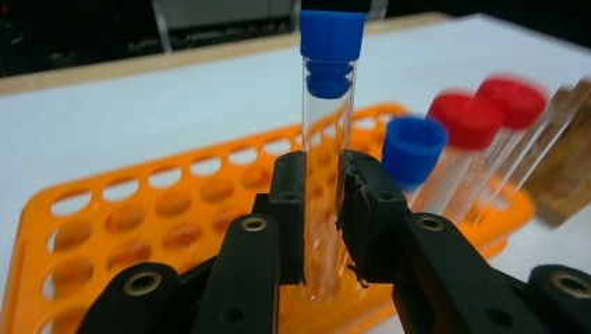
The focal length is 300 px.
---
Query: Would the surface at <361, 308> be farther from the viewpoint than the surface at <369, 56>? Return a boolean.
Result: False
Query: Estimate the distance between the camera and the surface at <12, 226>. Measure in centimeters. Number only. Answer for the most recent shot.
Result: 19.4
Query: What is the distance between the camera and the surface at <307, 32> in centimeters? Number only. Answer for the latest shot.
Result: 6.3
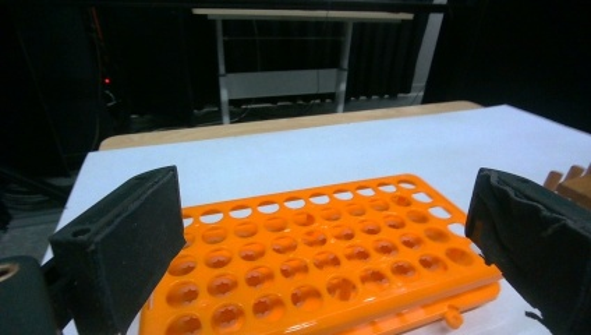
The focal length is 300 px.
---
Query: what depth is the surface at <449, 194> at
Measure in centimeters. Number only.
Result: 36.0
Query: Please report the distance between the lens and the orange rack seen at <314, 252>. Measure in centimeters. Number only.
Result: 20.8
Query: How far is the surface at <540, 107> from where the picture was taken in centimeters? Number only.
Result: 107.3
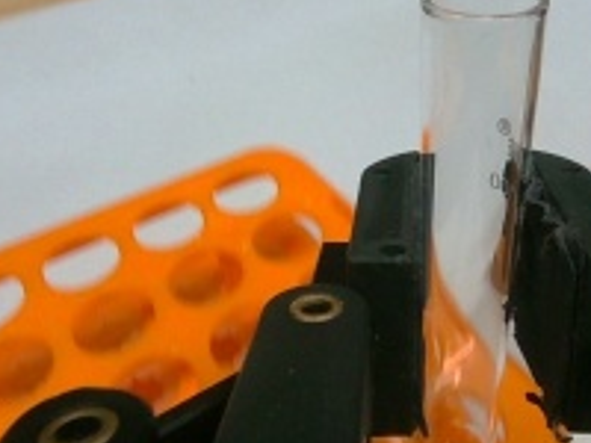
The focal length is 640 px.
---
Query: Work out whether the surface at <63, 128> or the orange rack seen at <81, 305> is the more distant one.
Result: surface at <63, 128>
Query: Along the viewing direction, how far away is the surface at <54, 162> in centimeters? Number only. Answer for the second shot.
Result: 125.5
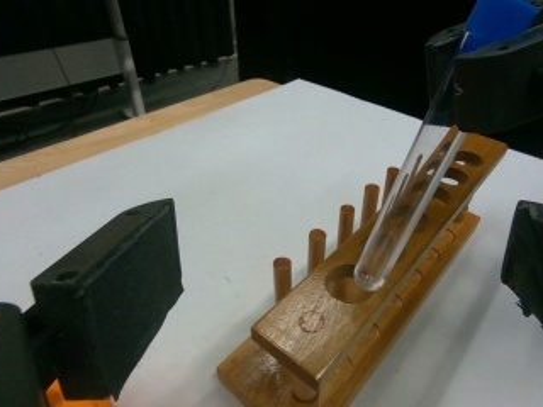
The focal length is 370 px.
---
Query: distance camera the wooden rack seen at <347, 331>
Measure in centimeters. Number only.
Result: 14.6
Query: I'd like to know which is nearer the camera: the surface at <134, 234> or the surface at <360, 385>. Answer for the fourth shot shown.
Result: surface at <134, 234>
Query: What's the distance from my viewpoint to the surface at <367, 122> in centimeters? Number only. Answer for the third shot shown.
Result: 28.2
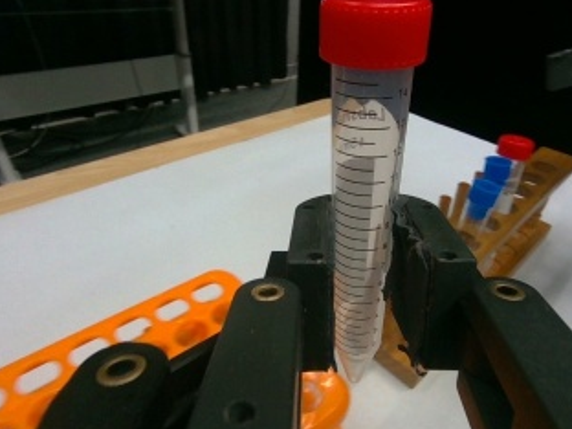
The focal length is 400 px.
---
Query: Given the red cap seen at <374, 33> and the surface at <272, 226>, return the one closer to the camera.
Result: red cap seen at <374, 33>
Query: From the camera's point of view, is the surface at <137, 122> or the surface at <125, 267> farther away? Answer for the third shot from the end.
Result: surface at <137, 122>
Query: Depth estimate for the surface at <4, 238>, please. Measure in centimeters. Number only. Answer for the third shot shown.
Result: 24.8
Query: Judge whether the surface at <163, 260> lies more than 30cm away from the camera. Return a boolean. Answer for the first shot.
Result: False
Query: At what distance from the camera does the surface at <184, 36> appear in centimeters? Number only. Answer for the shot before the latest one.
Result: 233.5
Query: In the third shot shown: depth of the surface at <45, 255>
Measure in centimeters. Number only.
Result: 17.3
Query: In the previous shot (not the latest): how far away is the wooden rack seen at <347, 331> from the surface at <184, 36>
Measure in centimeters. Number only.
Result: 250.8
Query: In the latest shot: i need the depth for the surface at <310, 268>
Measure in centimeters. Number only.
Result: 7.5
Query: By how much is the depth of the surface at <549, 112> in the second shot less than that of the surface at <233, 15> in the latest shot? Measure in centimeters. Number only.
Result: 128.4
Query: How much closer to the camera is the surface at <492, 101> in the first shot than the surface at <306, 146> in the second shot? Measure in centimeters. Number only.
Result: 35.7
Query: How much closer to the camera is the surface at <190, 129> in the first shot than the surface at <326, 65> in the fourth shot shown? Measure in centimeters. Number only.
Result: 93.5
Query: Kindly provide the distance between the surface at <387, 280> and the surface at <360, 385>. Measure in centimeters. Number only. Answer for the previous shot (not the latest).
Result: 7.9
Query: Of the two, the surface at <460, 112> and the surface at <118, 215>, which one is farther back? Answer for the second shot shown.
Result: surface at <460, 112>
